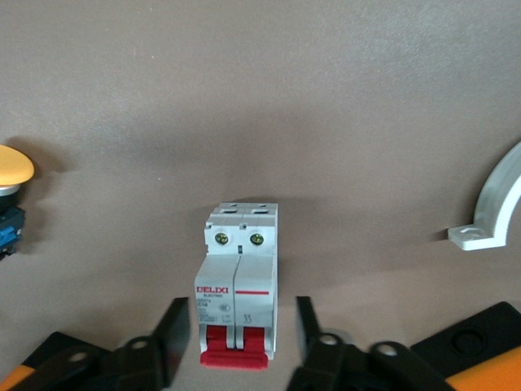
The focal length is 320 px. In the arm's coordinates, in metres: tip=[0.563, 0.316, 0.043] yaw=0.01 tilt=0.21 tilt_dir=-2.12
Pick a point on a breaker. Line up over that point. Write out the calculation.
Breaker: at (236, 280)
Going straight down, the gripper lands at: (241, 311)
Error right in the picture ≈ 0.000 m
Error up in the picture ≈ 0.027 m
Picture right, in the arm's axes = (cos(yaw), sin(yaw)) = (cos(0.01), sin(0.01)) = (1.000, 0.010)
Picture up, in the arm's axes = (-sin(yaw), cos(yaw)) = (-0.010, 1.000)
Move = error right × picture right + error up × picture up = 0.000 × (1.000, 0.010) + 0.027 × (-0.010, 1.000) = (0.000, 0.027) m
New position = tip + move = (0.563, 0.316) + (0.000, 0.027) = (0.563, 0.343) m
Distance to move = √(0.000² + 0.027²) = 0.027 m
Already lined up (within 0.02 m)? 0.027 ≥ 0.02, so no
